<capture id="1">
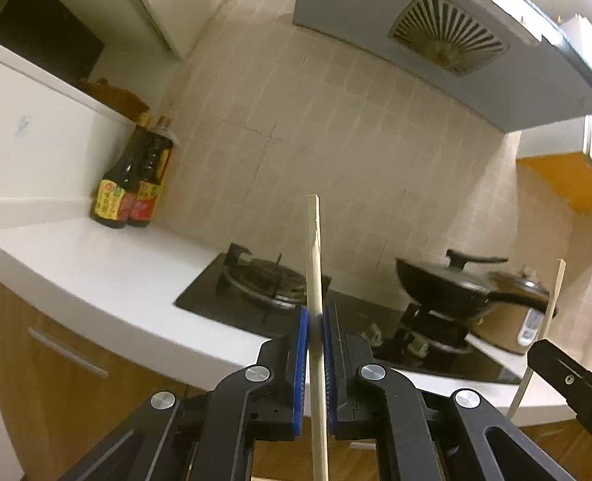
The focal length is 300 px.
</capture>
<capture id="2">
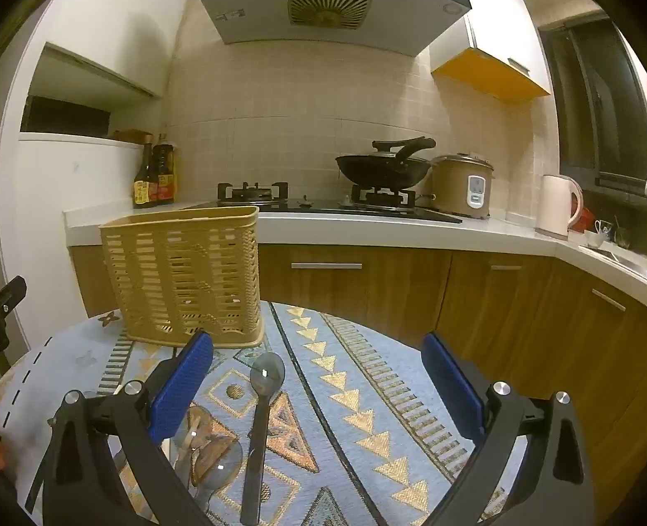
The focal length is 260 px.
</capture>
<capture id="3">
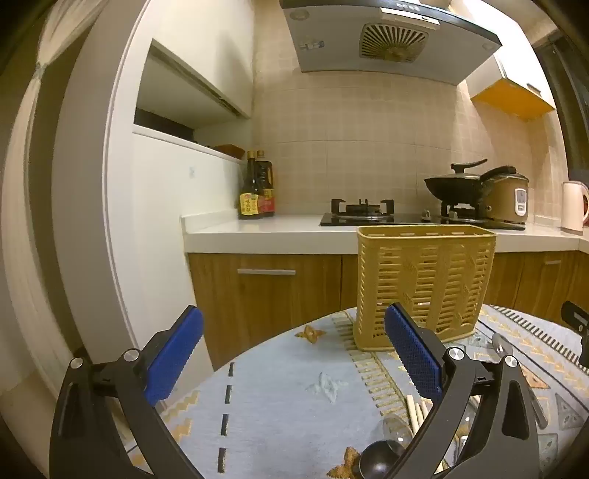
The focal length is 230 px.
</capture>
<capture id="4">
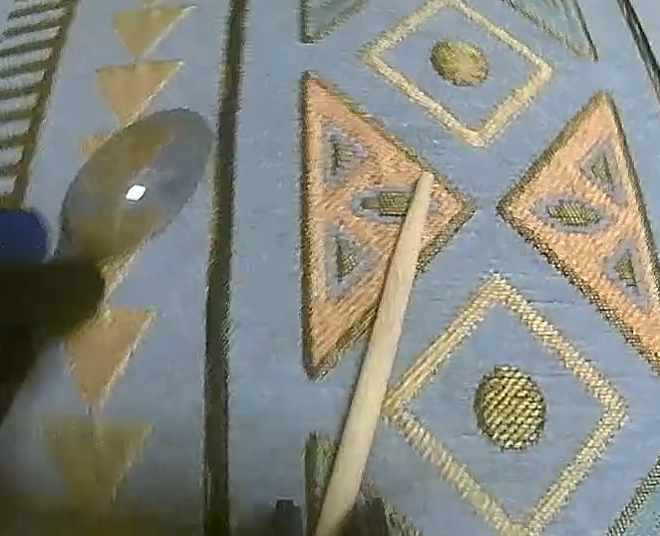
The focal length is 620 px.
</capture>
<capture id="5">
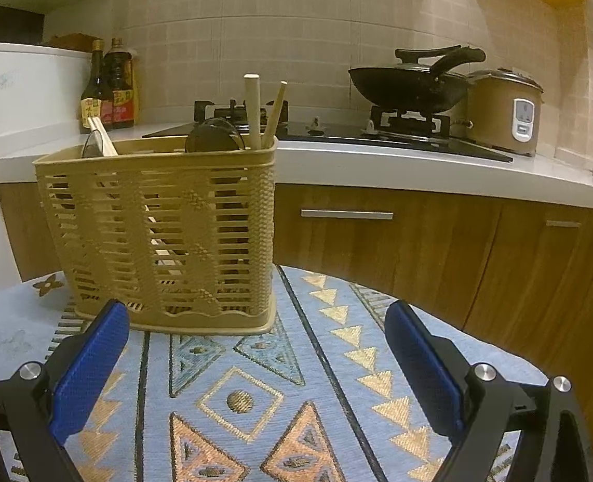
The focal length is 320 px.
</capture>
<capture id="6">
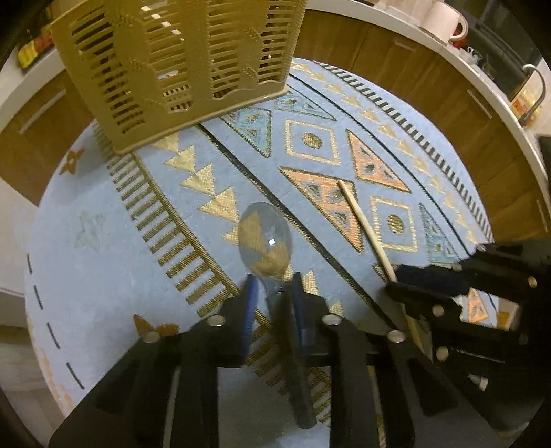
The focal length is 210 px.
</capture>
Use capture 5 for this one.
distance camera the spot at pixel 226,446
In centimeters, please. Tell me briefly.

I'd say 16.1 centimeters.

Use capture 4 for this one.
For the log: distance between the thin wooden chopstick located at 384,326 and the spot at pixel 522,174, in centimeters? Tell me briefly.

About 5.9 centimeters, straight-line.

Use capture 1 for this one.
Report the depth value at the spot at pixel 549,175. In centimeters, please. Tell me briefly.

I'd say 89.6 centimeters.

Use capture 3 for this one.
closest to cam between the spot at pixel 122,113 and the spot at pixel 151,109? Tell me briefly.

Looks like the spot at pixel 122,113.

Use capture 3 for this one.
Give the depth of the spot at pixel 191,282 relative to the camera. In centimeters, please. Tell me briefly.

I'd estimate 58.4 centimeters.

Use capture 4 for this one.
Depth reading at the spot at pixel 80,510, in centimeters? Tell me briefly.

12.8 centimeters.

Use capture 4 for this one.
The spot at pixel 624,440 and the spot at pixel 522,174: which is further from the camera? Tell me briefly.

The spot at pixel 522,174 is the more distant one.

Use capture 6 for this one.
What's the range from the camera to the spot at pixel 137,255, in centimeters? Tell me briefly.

Around 12.8 centimeters.

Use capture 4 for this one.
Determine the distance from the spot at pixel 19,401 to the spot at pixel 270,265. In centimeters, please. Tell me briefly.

About 7.3 centimeters.

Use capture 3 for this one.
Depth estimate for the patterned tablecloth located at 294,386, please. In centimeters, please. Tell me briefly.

About 21.1 centimeters.

